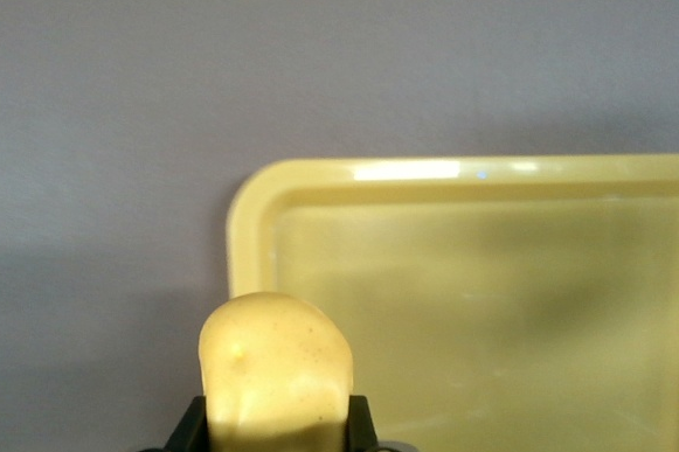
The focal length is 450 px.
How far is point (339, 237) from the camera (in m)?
0.268
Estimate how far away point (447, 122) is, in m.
0.268
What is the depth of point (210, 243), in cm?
26.1
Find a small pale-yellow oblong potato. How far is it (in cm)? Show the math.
Position in the image: (277, 387)
Opposite edges: (207, 418), (347, 418)
Size in the image = 347 - 207 = 140 px
Actual size ≈ 4.4 cm
Depth = focal length · actual size / size in the image = 450 · 4.4 / 140 = 14.1 cm
